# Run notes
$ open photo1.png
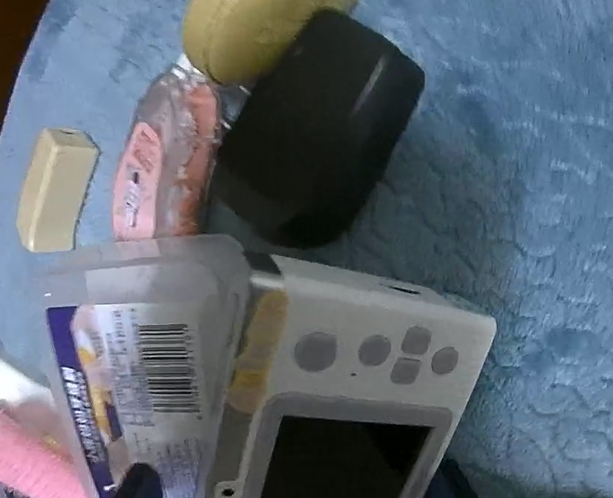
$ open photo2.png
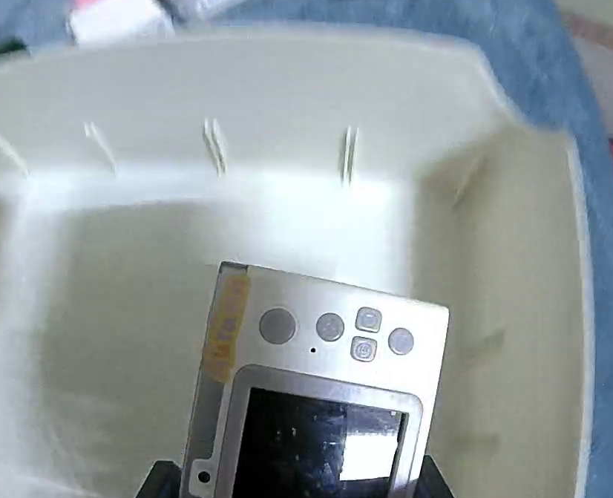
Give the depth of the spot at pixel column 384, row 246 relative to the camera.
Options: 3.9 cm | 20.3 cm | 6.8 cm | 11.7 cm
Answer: 20.3 cm
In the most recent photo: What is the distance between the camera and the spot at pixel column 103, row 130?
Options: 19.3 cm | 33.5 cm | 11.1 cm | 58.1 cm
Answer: 19.3 cm
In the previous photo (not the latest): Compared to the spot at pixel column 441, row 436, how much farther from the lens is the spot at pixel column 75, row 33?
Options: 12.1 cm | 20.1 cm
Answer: 12.1 cm
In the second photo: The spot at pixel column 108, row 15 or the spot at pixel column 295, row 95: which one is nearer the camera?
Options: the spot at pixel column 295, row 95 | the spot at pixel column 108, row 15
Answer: the spot at pixel column 295, row 95
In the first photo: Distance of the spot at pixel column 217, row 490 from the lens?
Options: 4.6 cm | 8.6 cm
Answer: 8.6 cm
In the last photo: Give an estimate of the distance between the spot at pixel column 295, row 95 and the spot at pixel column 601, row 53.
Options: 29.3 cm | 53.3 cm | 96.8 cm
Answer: 96.8 cm
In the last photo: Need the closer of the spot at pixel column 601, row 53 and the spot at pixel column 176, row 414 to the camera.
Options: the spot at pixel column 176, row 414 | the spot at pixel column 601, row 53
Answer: the spot at pixel column 176, row 414
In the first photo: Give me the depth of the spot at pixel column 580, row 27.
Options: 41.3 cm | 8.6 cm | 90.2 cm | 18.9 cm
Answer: 8.6 cm
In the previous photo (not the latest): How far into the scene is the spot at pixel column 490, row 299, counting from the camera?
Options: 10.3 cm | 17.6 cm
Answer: 10.3 cm
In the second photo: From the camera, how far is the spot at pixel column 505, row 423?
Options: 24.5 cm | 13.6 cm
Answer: 13.6 cm
